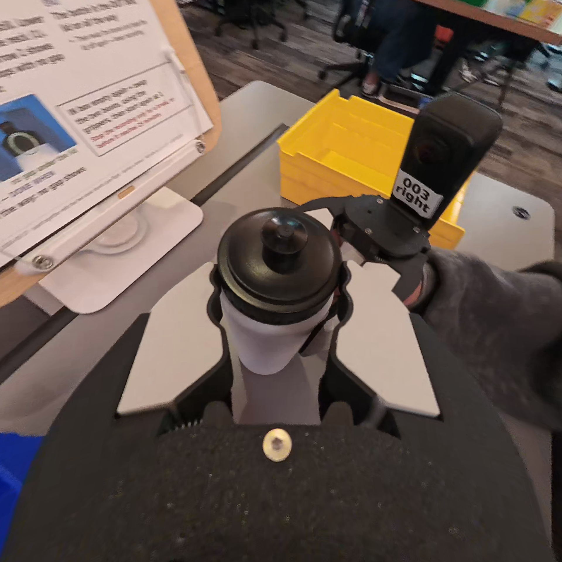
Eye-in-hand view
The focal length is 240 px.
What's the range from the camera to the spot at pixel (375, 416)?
It's about 6.3cm away.

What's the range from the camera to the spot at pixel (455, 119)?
It's about 13.2cm away.

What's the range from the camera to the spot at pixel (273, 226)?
It's about 11.0cm away.

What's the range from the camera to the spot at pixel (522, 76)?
It's about 254.7cm away.

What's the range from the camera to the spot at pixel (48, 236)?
It's about 19.6cm away.

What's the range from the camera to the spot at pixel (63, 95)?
It's about 19.0cm away.

